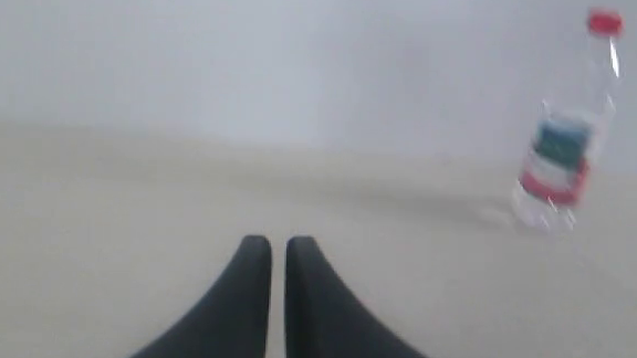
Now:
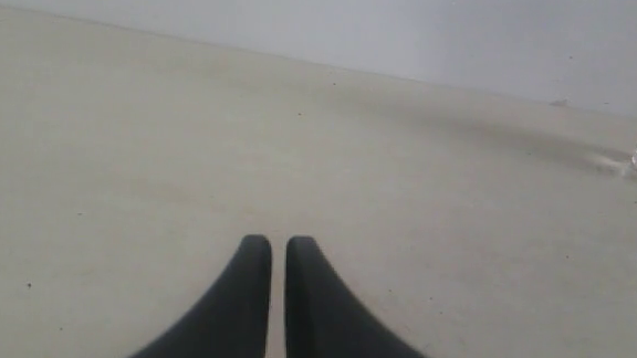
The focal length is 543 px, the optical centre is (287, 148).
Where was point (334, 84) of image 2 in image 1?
[229, 166]
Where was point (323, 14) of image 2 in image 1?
[211, 100]
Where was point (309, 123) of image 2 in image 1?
[204, 209]
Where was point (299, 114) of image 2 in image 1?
[194, 201]
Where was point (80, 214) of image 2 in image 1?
out of view
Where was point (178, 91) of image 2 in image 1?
[64, 192]
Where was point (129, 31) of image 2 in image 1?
[10, 133]
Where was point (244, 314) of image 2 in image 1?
on the gripper
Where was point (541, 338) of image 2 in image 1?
out of view
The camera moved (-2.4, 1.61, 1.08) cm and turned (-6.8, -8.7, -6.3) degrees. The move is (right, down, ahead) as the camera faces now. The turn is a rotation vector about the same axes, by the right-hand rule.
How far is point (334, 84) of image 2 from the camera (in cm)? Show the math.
In image 1: (229, 166)
Lens distortion: small
Corrected for the turn = (229, 166) rotated by (6.8, 8.7, 6.3) degrees = (313, 100)
Disparity in x = 313 - 334 = -21 px
Pixels from centre = 313 - 287 = 26 px
Depth = (focal length * move right - pixels from centre * move ahead) / disparity = (543 * (-2.4) - 26 * 1.08) / (-21) = (-1303.2 - 28.08) / (-21) = -1331.28 / (-21) = 63.4 cm
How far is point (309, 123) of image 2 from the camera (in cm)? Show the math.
In image 1: (204, 209)
Lens distortion: small
Corrected for the turn = (204, 209) rotated by (6.8, 8.7, 6.3) degrees = (285, 139)
Disparity in x = 285 - 309 = -24 px
Pixels from centre = 285 - 287 = -2 px
Depth = (focal length * move right - pixels from centre * move ahead) / disparity = (543 * (-2.4) - (-2) * 1.08) / (-24) = (-1303.2 - (-2.16)) / (-24) = -1301.04 / (-24) = 54.2 cm
